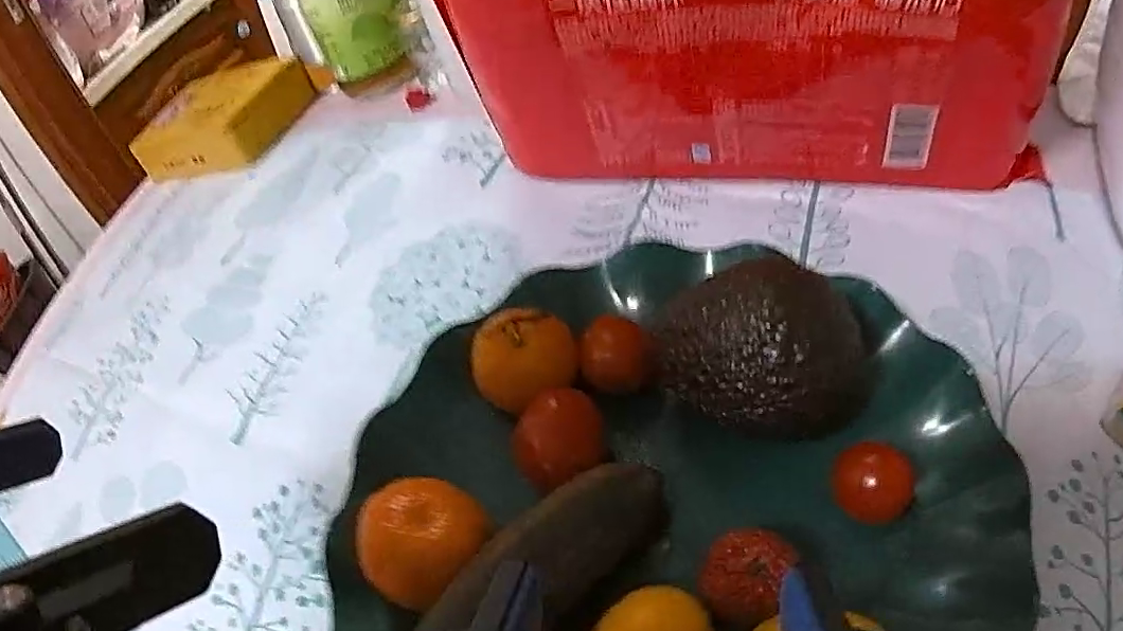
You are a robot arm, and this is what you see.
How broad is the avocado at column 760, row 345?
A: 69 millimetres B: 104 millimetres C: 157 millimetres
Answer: A
